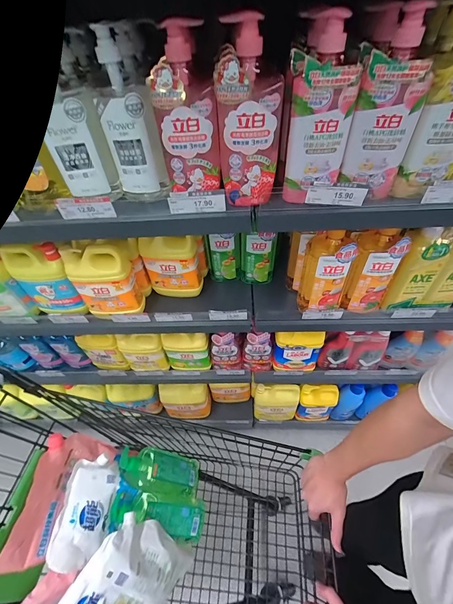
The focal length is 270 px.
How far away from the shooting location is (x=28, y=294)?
2.379ft

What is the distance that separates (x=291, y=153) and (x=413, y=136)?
0.182 metres

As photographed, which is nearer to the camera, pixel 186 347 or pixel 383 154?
pixel 383 154

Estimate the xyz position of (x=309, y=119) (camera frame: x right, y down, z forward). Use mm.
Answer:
(123, -271, 402)

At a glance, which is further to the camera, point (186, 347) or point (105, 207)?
point (186, 347)

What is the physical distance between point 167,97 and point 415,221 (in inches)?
18.07

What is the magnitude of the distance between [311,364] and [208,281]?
0.446 metres

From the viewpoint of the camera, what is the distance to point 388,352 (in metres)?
0.905

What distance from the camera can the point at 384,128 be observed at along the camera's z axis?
407 millimetres

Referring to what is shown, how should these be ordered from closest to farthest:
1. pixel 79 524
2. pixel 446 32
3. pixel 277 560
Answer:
1. pixel 446 32
2. pixel 79 524
3. pixel 277 560

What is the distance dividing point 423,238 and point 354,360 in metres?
0.482

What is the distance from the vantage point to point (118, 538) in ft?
1.848

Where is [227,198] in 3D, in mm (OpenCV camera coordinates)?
(3, -186, 487)

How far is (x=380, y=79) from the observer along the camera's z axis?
0.369 m

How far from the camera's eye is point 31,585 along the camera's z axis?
23.67 inches

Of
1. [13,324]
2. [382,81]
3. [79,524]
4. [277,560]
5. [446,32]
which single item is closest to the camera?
[382,81]

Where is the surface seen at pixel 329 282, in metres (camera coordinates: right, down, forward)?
(0.246, -0.045, 0.644)

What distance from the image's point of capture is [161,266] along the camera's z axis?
0.719 metres

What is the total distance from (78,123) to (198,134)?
0.207 meters

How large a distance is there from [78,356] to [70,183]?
686 millimetres

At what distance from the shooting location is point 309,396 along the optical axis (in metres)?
1.081

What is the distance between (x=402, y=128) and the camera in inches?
15.79

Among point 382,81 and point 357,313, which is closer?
point 382,81
